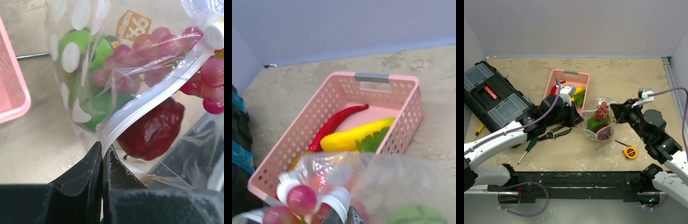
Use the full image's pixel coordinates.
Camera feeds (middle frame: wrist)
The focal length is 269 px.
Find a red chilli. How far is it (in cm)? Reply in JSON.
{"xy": [335, 124], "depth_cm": 57.4}
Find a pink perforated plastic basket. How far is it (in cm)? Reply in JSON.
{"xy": [288, 144], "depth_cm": 51.8}
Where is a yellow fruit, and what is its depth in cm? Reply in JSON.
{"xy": [354, 138], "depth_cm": 45.2}
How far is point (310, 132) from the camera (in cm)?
55.4
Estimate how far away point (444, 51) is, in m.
0.591
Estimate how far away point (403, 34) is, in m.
0.645
